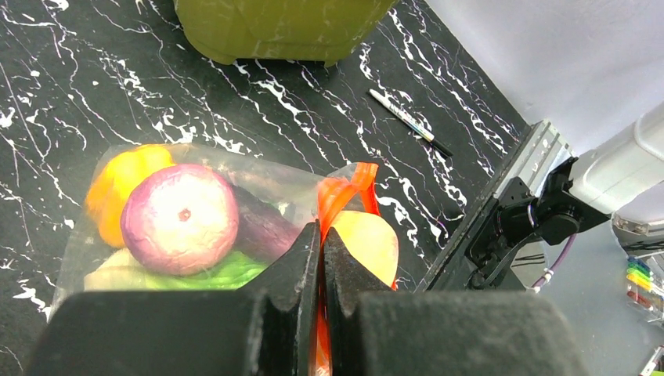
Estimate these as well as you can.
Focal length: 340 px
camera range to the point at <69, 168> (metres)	0.31
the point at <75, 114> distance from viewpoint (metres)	0.33
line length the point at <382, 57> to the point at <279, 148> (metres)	0.25
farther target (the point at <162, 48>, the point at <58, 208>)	point at <162, 48>
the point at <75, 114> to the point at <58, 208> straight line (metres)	0.09
